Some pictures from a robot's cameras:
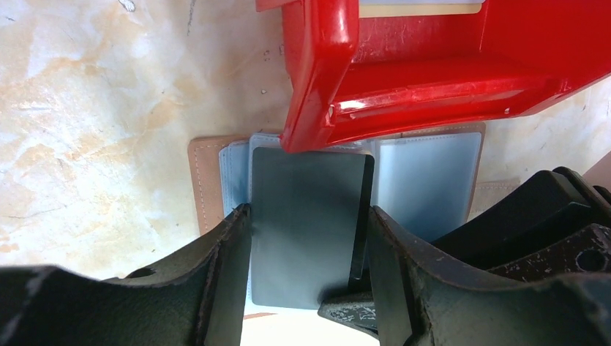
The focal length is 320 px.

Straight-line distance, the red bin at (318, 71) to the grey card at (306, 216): 4 inches.
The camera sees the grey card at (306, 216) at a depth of 6 inches.
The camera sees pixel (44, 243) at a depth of 5 inches.
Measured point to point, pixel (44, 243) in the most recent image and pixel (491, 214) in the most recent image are 8 inches apart.
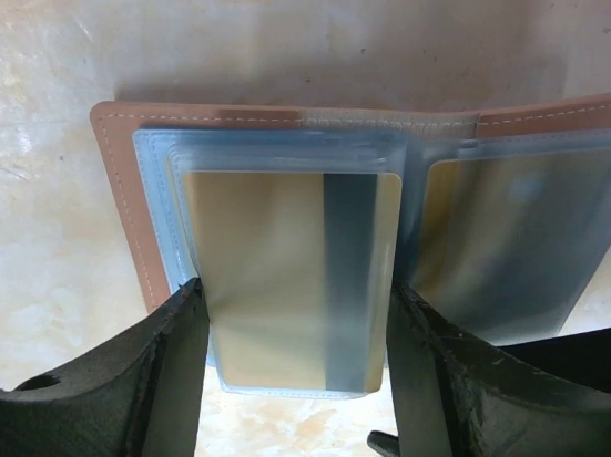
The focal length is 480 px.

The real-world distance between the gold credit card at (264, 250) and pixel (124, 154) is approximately 2 inches.
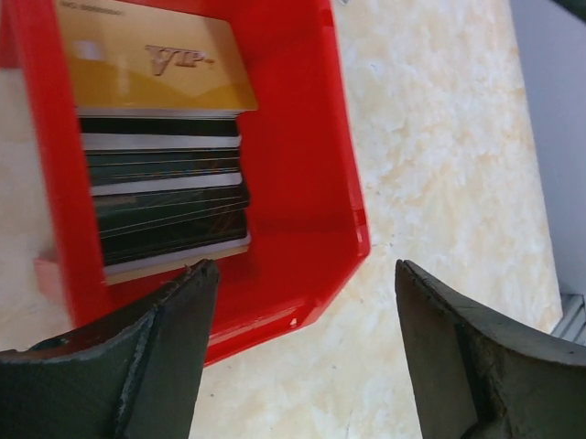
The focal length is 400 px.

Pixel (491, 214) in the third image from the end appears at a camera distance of 6 inches.
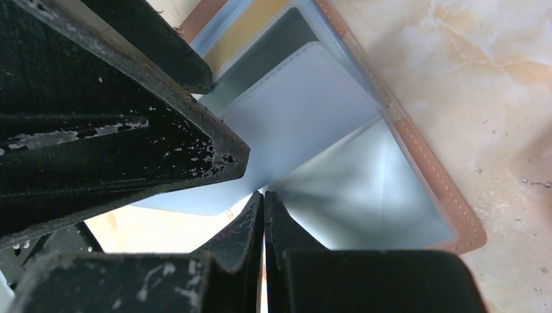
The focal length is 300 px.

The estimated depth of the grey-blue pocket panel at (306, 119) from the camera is 5 inches.
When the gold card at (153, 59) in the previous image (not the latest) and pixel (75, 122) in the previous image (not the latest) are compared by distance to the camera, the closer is pixel (75, 122) in the previous image (not the latest).
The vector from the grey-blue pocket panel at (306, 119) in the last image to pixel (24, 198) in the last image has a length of 4 inches.
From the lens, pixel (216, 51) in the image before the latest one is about 8 inches away.
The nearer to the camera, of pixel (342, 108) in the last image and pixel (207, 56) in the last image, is pixel (342, 108) in the last image.
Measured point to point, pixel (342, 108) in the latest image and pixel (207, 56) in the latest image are 3 inches apart.
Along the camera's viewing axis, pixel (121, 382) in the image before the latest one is 3 inches out.
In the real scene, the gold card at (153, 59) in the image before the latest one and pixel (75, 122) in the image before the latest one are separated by 3 inches, point to point.
